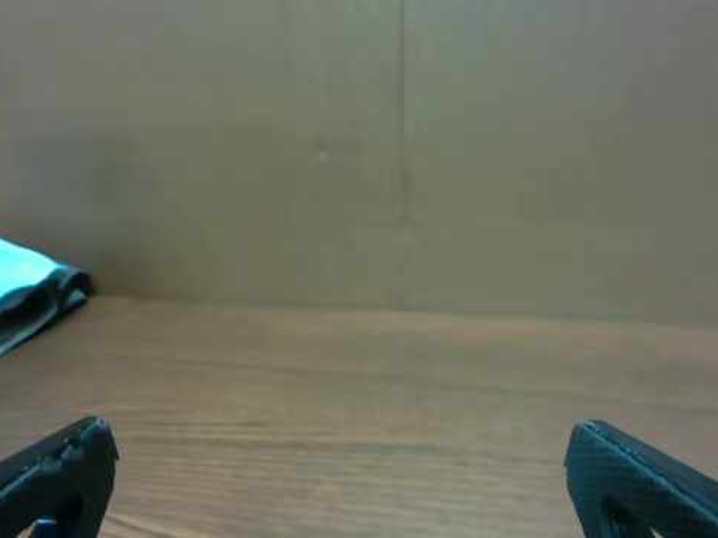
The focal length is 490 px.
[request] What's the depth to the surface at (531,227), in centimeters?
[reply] Looks like 57.9 centimeters.
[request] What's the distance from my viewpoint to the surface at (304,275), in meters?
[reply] 0.672 meters, roughly.
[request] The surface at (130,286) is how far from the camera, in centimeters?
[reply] About 75.3 centimeters from the camera.
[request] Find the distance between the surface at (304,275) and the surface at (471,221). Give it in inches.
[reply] Just about 9.3 inches.
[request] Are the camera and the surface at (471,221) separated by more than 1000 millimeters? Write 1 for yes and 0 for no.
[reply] 0
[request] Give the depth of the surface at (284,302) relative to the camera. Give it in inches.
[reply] It's roughly 27.4 inches from the lens.
